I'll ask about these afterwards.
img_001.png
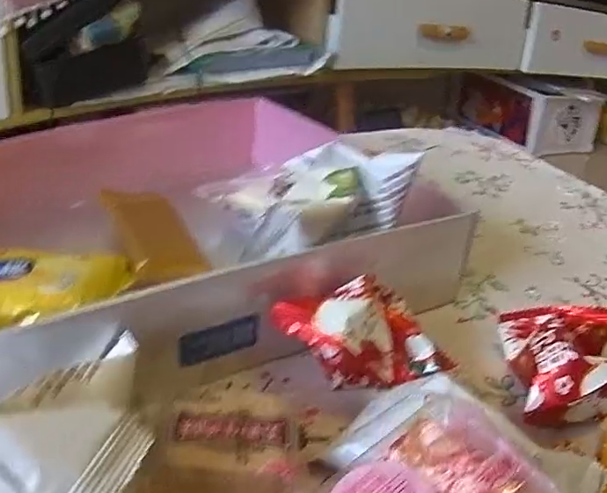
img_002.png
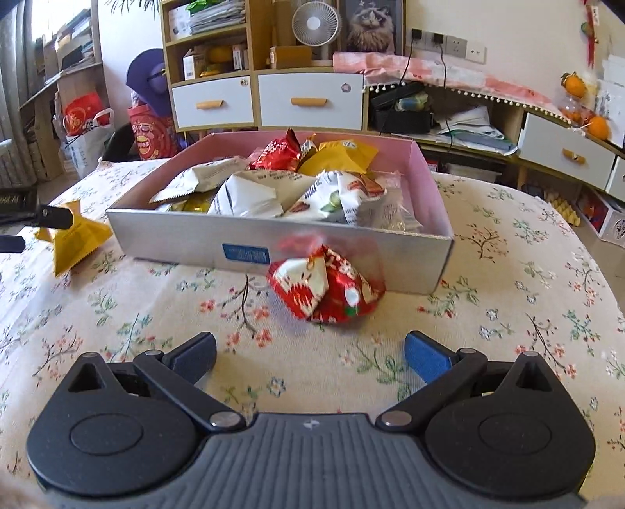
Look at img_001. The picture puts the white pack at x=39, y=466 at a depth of 14.0 centimeters.
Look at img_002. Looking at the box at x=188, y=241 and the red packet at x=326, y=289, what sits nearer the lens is the red packet.
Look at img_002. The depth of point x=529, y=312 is 16.2 centimeters.
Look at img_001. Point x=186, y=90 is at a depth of 104.2 centimeters.
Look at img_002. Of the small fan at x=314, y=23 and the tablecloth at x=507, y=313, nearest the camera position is the tablecloth.
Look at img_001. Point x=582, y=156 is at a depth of 154.3 centimeters.
